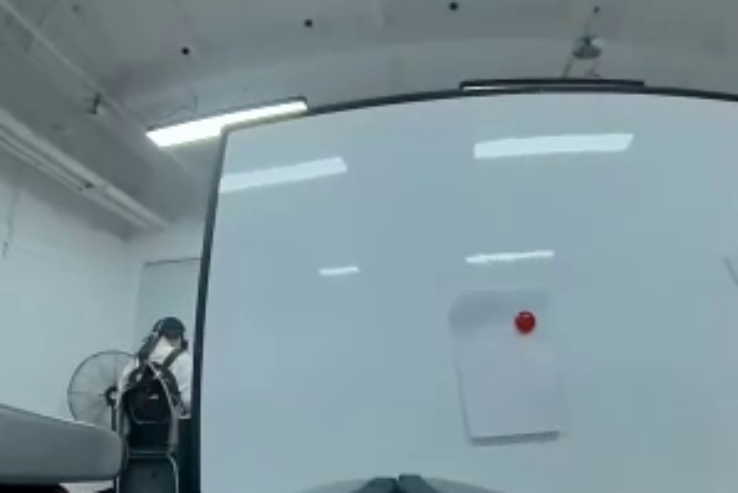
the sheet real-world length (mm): 209
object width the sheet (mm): 144
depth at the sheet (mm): 502
